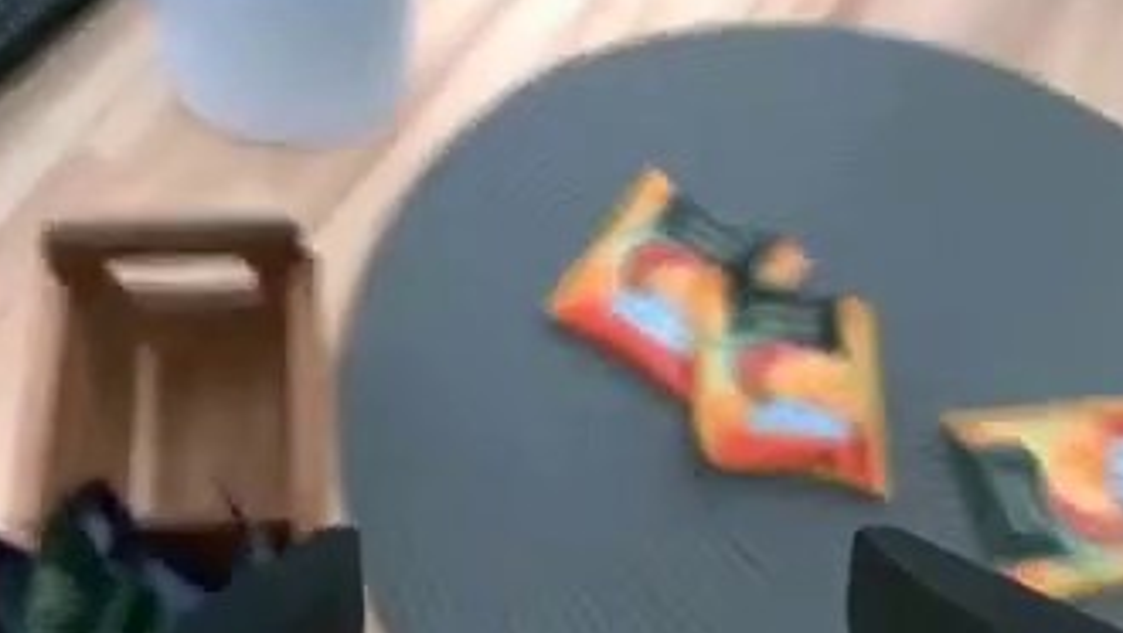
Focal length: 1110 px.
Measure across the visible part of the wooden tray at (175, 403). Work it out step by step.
Physical size ≈ 7.5 cm
Opposite edges: (36, 374), (325, 390)
Size in pixels = √((325 - 36)² + (390 - 374)²) = 289 px
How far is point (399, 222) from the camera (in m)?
0.391
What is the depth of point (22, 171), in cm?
38.5
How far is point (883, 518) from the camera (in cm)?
35.3
